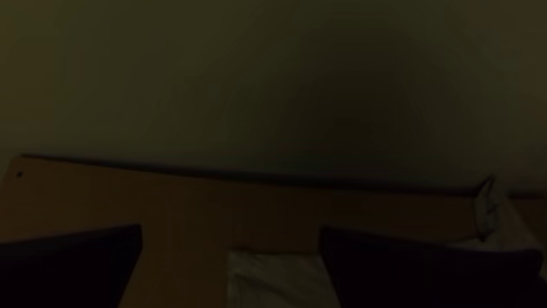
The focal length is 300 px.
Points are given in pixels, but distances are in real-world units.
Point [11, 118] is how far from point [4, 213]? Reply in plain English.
The vector from point [4, 213] to point [11, 118] has a length of 12 cm.
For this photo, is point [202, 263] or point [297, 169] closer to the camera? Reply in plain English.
Of point [202, 263] and point [297, 169], the lower depth value goes to point [202, 263].
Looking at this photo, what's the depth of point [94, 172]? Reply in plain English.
Along the camera's viewing axis, point [94, 172] is 30 cm out.
